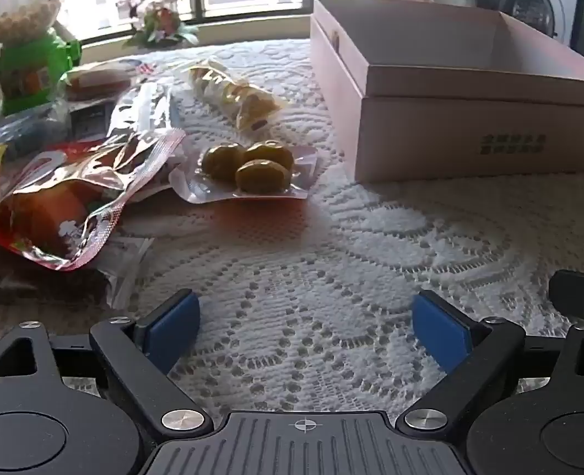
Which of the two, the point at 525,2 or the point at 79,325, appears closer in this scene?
the point at 79,325

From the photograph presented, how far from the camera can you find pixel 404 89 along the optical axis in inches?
7.48

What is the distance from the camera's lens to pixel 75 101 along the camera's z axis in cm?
28.0

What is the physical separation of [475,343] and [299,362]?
68mm

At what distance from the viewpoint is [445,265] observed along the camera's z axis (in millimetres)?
176

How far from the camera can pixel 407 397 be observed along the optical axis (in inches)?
5.19

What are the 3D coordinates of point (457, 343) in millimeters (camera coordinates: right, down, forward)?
(45, 30, 105)

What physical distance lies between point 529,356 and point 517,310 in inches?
3.17

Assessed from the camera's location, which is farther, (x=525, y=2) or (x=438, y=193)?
(x=525, y=2)

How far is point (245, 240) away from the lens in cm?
19.3

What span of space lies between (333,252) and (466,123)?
103mm

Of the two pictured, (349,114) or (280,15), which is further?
(280,15)

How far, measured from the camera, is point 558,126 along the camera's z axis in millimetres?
207

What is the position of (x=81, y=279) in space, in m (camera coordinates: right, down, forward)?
(-0.094, 0.020, 0.168)

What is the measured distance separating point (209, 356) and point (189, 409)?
81 mm

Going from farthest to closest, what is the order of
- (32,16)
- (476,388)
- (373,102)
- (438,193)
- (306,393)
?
(32,16) → (438,193) → (373,102) → (306,393) → (476,388)

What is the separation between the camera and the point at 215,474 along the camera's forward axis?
5.2 cm

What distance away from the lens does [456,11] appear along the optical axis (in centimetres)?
32.9

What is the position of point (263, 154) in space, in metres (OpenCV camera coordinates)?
(-0.016, -0.045, 0.222)

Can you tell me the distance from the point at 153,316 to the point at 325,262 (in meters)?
0.088

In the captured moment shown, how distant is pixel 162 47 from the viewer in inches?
71.41

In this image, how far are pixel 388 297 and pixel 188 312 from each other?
0.080m

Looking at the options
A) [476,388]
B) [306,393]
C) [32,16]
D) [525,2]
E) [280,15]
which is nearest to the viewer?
[476,388]
